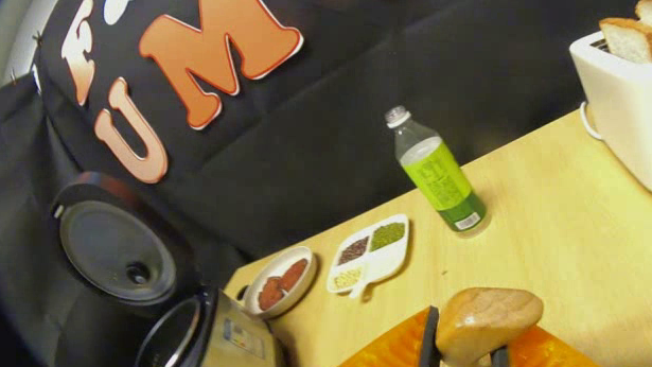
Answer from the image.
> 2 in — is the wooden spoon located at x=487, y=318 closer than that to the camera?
No
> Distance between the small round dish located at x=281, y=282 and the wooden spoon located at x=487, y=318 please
Approximately 24.1 in
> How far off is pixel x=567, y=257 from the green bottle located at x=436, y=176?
Approximately 7.1 in
